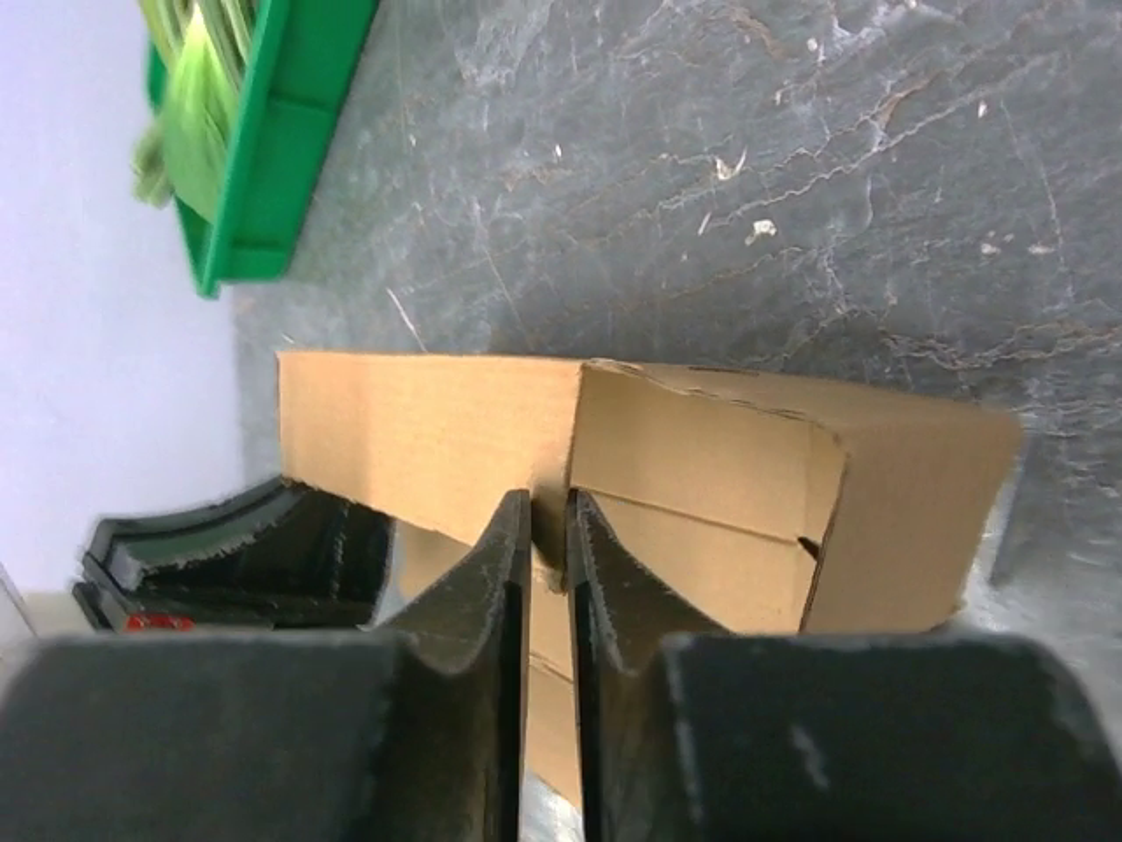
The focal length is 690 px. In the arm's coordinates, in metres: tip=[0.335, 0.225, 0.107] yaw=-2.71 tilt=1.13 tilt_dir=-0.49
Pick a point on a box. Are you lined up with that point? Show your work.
Box: at (870, 483)
Going straight down, the gripper lands at: (547, 506)
Offset right in the image ~ 0.058 m
Offset up in the image ~ 0.009 m
Image right, in the arm's axes = (cos(yaw), sin(yaw)) = (cos(-2.71), sin(-2.71)) = (-0.908, -0.418)
Image up, in the arm's axes = (-sin(yaw), cos(yaw)) = (0.418, -0.908)
Move = offset right * image right + offset up * image up = 0.058 * (-0.908, -0.418) + 0.009 * (0.418, -0.908) = (-0.049, -0.032) m
Goal = tip + move = (0.335, 0.225) + (-0.049, -0.032) = (0.286, 0.193) m
Length of the move = sqrt((-0.049)**2 + (-0.032)**2) = 0.059 m
Lined up (within 0.02 m)? 0.059 >= 0.02, so no
